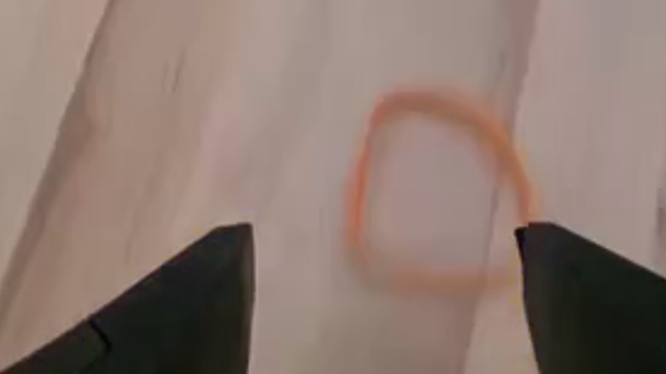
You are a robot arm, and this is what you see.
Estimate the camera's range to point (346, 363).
Roughly 22.6 centimetres from the viewpoint.
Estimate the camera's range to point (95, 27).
Roughly 25.5 centimetres from the viewpoint.
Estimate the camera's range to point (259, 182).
Roughly 24.0 centimetres from the viewpoint.
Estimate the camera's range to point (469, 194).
Roughly 23.6 centimetres from the viewpoint.
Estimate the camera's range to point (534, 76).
Roughly 24.5 centimetres from the viewpoint.
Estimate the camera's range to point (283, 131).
Roughly 24.3 centimetres from the viewpoint.
